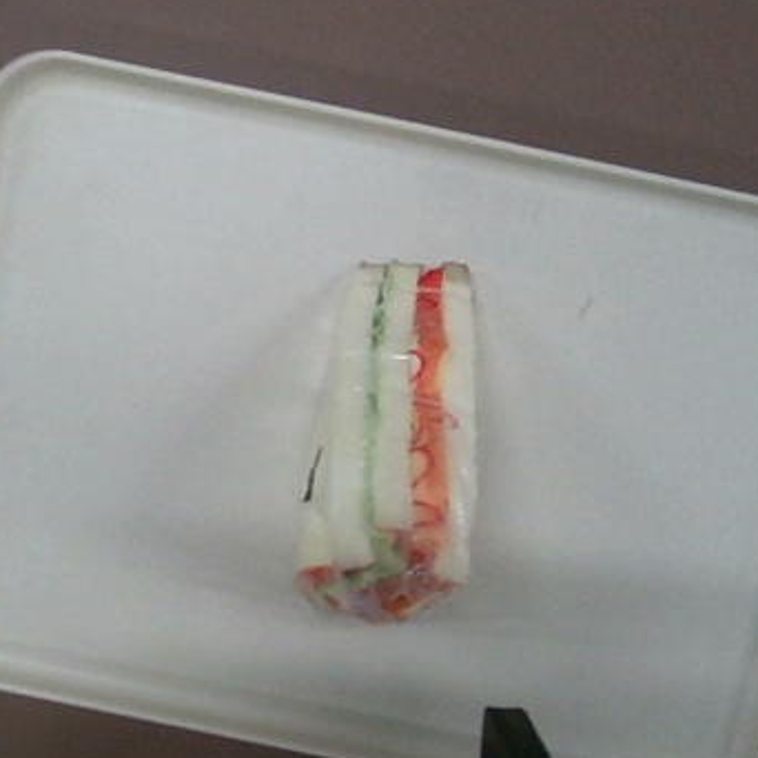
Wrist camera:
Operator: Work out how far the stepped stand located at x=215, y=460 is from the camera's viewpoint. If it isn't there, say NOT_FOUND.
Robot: NOT_FOUND
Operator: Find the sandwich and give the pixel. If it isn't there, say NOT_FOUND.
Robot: x=391, y=444
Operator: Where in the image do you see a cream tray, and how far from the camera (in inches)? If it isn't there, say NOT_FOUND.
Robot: x=118, y=280, 14.0 in
